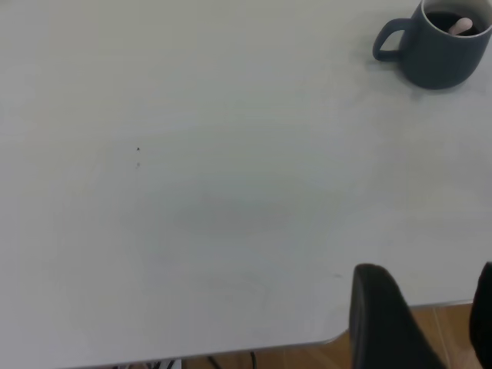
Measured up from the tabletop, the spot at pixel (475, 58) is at 4.4 centimeters.
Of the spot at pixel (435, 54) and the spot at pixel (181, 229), the spot at pixel (435, 54) is higher.
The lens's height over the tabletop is 47.1 centimeters.
